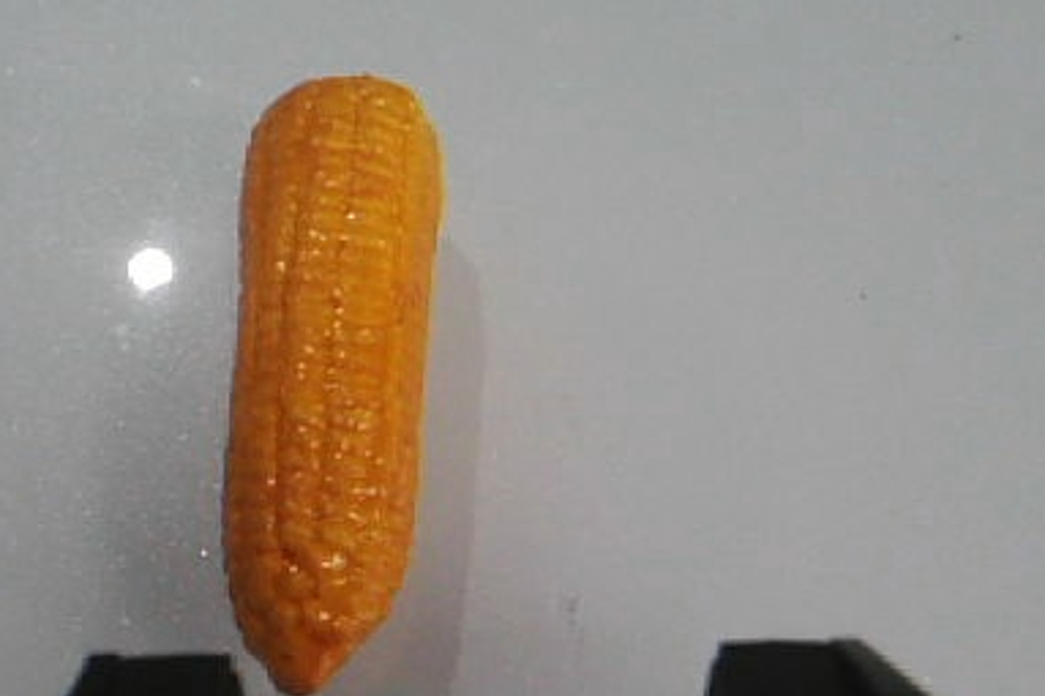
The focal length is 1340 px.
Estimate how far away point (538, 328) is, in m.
0.317
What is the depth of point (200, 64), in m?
0.352
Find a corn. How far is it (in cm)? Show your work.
Location: (339, 203)
Opposite edges: (299, 694), (352, 77)
Span in the image = sqrt((352 - 299)**2 + (694 - 77)**2) = 619 px
Actual span ~ 13.3 cm
Distance = focal length * actual span / span in the image = 1340 * 13.3 / 619 = 28.8 cm
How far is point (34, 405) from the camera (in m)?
0.309
